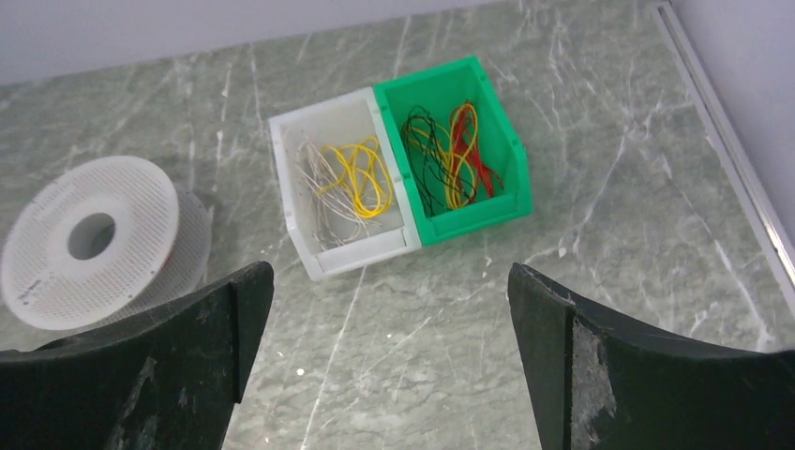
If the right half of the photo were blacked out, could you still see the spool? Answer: Yes
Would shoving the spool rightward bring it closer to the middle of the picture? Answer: Yes
